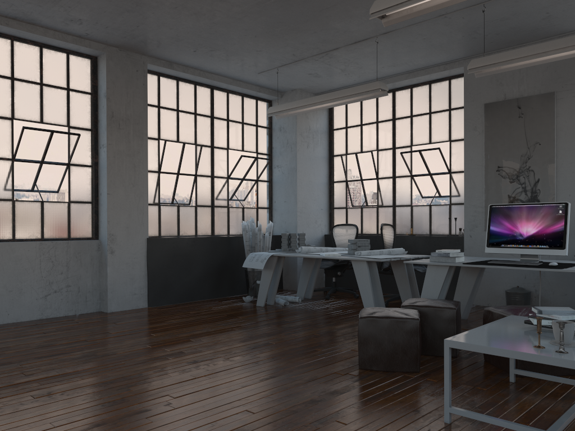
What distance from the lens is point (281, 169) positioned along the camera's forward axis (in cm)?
827

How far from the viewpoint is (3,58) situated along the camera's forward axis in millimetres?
5462

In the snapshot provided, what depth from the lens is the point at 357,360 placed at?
390 cm

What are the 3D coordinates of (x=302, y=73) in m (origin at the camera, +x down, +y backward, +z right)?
(-2.26, -7.23, 0.22)

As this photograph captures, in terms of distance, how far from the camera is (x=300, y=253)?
21.2ft

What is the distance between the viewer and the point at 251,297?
6.93 meters

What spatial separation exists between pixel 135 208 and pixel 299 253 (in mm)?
2164

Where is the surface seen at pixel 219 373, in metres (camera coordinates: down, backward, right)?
(1.03, -3.56, -0.48)

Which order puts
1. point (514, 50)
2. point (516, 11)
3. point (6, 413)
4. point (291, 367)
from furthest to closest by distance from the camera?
point (516, 11)
point (514, 50)
point (291, 367)
point (6, 413)

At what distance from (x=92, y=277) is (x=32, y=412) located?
3468mm

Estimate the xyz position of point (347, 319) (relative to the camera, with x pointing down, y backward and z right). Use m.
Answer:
(1.01, -5.62, 0.67)

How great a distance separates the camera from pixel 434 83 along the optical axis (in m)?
7.27

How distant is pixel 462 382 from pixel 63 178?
506cm

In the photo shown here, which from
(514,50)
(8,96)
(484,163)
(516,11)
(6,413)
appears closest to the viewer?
(6,413)

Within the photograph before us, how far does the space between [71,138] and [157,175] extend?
1.36 m

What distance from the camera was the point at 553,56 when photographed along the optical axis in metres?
4.57

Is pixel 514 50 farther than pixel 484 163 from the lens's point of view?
No

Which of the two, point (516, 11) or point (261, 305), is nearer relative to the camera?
point (516, 11)

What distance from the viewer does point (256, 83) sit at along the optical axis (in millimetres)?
7732

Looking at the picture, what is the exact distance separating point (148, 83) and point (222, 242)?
7.97 ft

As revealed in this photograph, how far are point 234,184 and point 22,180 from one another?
3.12 m

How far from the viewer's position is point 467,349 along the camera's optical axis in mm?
2562

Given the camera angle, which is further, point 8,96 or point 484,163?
point 484,163
